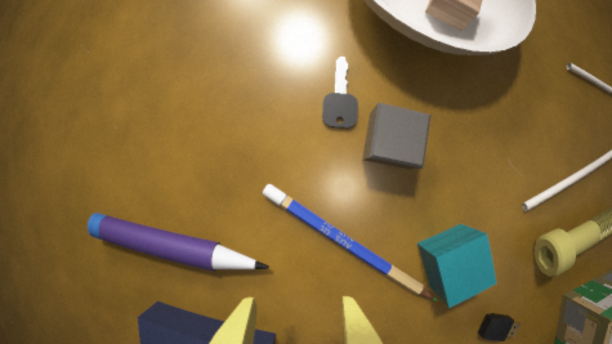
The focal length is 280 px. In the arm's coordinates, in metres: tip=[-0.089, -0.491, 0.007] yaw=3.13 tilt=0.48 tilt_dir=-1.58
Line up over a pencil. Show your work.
Pencil: at (344, 241)
Spot straight below the gripper: (308, 251)
Error right in the image ≈ 0.021 m
Error up in the image ≈ 0.006 m
Image right, in the arm's axes = (cos(yaw), sin(yaw)) = (cos(3.13), sin(3.13)) = (-1.000, 0.012)
Image up, in the arm's axes = (-sin(yaw), cos(yaw)) = (-0.012, -1.000)
Move = error right × image right + error up × image up = 0.021 × (-1.000, 0.012) + 0.006 × (-0.012, -1.000) = (-0.021, -0.006) m
Goal = tip + move = (-0.089, -0.491) + (-0.021, -0.006) = (-0.110, -0.497) m
Length of the move = √((-0.021)² + (-0.006)²) = 0.022 m
Lined up before the move (within 0.02 m)? 0.022 ≥ 0.02, so no
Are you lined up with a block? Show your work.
Block: at (458, 263)
Spot straight below the gripper: (308, 251)
Error right in the image ≈ 0.078 m
Error up in the image ≈ -0.003 m
Image right, in the arm's axes = (cos(yaw), sin(yaw)) = (cos(3.13), sin(3.13)) = (-1.000, 0.012)
Image up, in the arm's axes = (-sin(yaw), cos(yaw)) = (-0.012, -1.000)
Move = error right × image right + error up × image up = 0.078 × (-1.000, 0.012) + (-0.003) × (-0.012, -1.000) = (-0.078, 0.004) m
Goal = tip + move = (-0.089, -0.491) + (-0.078, 0.004) = (-0.167, -0.487) m
Length of the move = √((-0.078)² + 0.004²) = 0.078 m
Lined up (within 0.02 m)? 0.078 ≥ 0.02, so no
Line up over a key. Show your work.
Key: at (340, 101)
Spot straight below the gripper: (308, 251)
Error right in the image ≈ 0.022 m
Error up in the image ≈ 0.085 m
Image right, in the arm's axes = (cos(yaw), sin(yaw)) = (cos(3.13), sin(3.13)) = (-1.000, 0.012)
Image up, in the arm's axes = (-sin(yaw), cos(yaw)) = (-0.012, -1.000)
Move = error right × image right + error up × image up = 0.022 × (-1.000, 0.012) + 0.085 × (-0.012, -1.000) = (-0.023, -0.085) m
Goal = tip + move = (-0.089, -0.491) + (-0.023, -0.085) = (-0.112, -0.576) m
Length of the move = √((-0.023)² + (-0.085)²) = 0.088 m
Lined up before the move (within 0.02 m)? 0.088 ≥ 0.02, so no
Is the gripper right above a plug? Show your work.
Plug: at (499, 327)
Spot straight below the gripper: (308, 251)
Error right in the image ≈ 0.131 m
Error up in the image ≈ -0.064 m
Image right, in the arm's axes = (cos(yaw), sin(yaw)) = (cos(3.13), sin(3.13)) = (-1.000, 0.012)
Image up, in the arm's axes = (-sin(yaw), cos(yaw)) = (-0.012, -1.000)
Move = error right × image right + error up × image up = 0.131 × (-1.000, 0.012) + (-0.064) × (-0.012, -1.000) = (-0.130, 0.066) m
Goal = tip + move = (-0.089, -0.491) + (-0.130, 0.066) = (-0.219, -0.425) m
Length of the move = √((-0.130)² + 0.066²) = 0.146 m
Lined up (within 0.02 m)? 0.146 ≥ 0.02, so no
